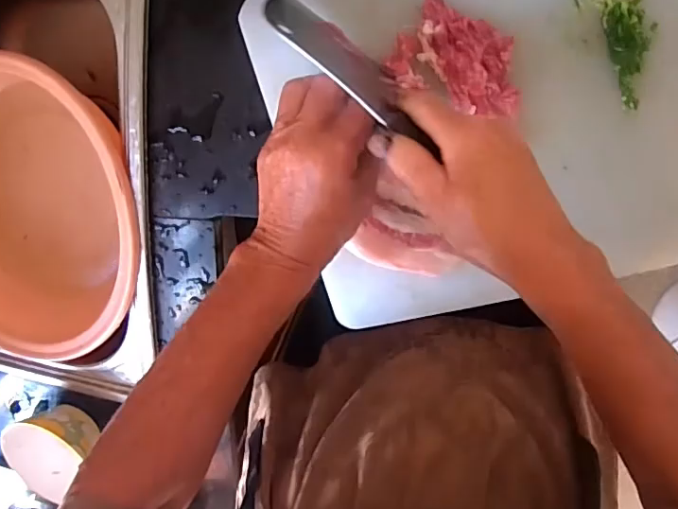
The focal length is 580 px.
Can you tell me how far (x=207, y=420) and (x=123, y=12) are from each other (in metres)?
0.33

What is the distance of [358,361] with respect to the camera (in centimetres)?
52.2

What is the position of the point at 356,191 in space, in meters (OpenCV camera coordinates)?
(0.011, -0.041, 0.384)

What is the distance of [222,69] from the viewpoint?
43.9cm

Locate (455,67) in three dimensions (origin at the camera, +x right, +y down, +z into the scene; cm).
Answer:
(8.2, -13.4, 39.4)

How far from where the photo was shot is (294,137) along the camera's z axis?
37.0 cm

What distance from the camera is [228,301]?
37.7 centimetres

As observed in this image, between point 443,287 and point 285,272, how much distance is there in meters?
0.16

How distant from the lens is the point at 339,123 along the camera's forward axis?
365 mm

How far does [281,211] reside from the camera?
382mm

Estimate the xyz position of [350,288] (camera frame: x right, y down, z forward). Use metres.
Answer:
(0.009, 0.029, 0.492)

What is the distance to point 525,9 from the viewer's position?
381 millimetres

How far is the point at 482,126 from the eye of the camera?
317 millimetres

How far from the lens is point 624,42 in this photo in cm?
36.5
